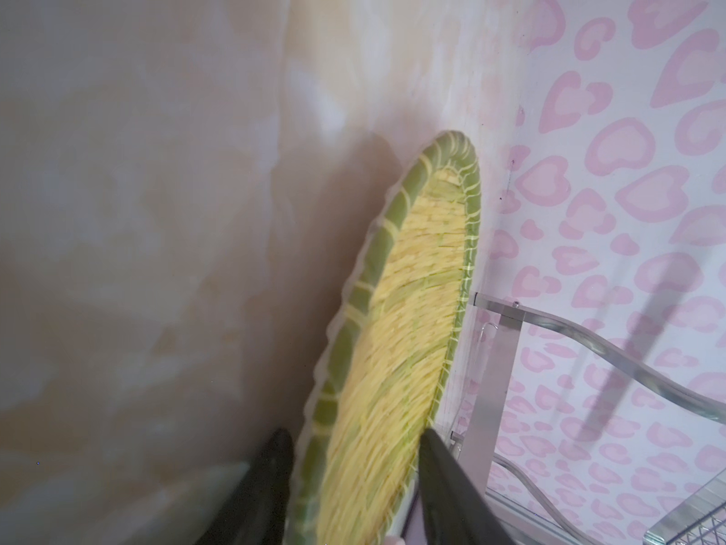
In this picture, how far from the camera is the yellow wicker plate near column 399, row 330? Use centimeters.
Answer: 13.4
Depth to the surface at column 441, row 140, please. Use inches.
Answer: 3.6
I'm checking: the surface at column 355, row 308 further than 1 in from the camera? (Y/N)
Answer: Y.
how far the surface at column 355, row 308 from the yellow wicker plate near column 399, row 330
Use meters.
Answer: 0.069
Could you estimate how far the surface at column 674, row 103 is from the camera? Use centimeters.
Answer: 37.8
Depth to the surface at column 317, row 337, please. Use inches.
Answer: 3.8
